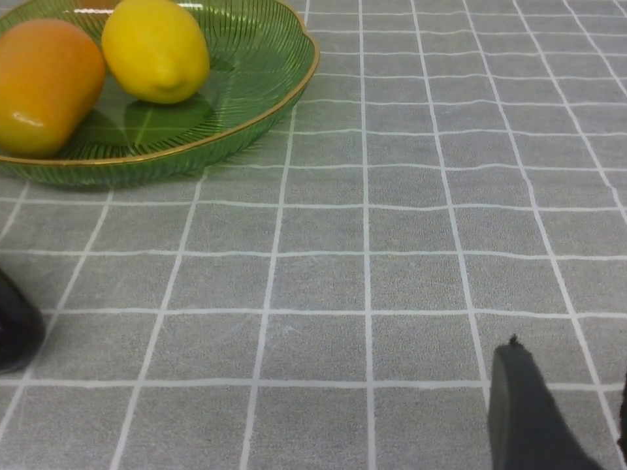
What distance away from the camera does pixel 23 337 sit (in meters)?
0.242

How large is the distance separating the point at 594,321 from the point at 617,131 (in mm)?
170

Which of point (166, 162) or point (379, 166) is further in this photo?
point (379, 166)

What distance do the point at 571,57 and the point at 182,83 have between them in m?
0.293

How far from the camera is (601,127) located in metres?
0.379

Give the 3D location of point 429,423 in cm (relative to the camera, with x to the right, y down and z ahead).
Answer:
(4.5, 7.4, 22.8)

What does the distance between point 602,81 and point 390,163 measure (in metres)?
0.189

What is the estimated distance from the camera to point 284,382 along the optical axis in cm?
24.5

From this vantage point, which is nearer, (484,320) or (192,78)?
(484,320)

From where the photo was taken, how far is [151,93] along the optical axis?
38.6 cm

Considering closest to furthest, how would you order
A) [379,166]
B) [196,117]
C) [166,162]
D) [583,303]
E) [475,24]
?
1. [583,303]
2. [166,162]
3. [379,166]
4. [196,117]
5. [475,24]

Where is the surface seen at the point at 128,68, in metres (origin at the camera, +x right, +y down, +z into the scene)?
(-0.113, -0.103, 0.376)

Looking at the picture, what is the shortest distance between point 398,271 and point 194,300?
98mm

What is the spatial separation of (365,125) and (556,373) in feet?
0.680

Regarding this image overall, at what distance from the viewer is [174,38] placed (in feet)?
1.221

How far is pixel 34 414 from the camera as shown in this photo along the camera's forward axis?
24.0cm

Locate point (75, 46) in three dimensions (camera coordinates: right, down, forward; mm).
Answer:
(-143, -113, 370)

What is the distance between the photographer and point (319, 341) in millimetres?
260

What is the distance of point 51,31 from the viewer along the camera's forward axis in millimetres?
368

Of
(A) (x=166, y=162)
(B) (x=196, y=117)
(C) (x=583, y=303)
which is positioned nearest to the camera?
(C) (x=583, y=303)

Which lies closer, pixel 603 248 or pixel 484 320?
pixel 484 320

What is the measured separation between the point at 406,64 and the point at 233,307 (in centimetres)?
26.3

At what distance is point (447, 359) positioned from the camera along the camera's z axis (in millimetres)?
250
